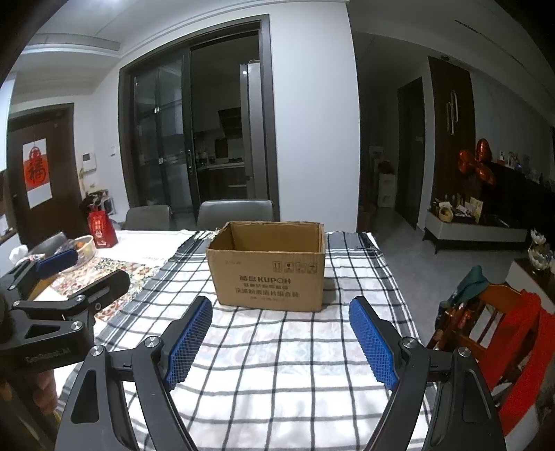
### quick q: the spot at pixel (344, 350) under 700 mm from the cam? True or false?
true

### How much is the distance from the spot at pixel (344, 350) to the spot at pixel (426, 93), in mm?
2880 mm

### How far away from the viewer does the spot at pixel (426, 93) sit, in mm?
1670 mm

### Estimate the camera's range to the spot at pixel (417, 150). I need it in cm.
230.9 cm

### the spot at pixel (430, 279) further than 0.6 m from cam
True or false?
true

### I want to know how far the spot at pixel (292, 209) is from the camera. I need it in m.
1.620 m

